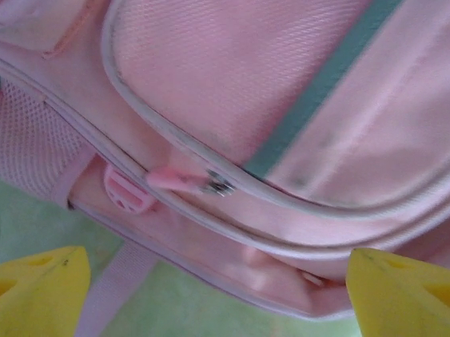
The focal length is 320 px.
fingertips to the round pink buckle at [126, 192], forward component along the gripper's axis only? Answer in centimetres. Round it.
7
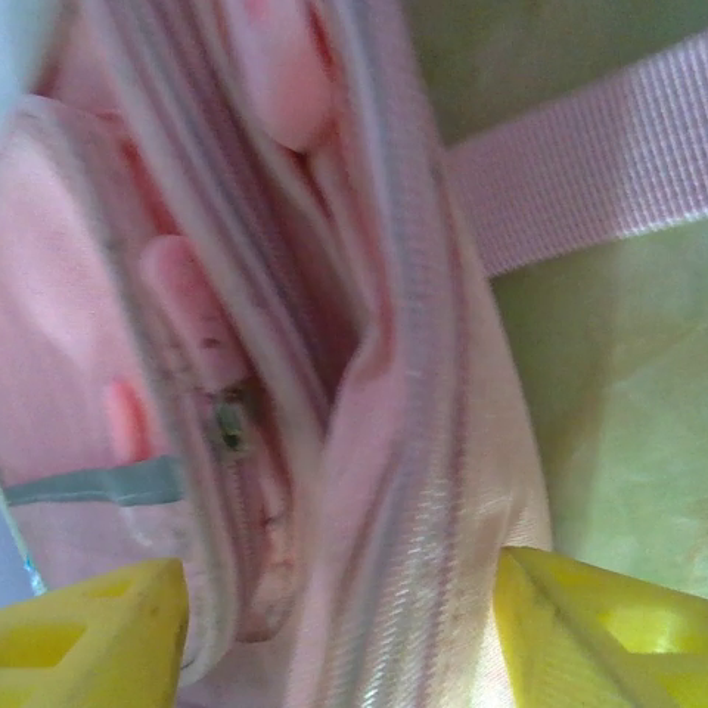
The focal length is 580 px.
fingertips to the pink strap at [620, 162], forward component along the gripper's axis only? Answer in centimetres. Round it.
3
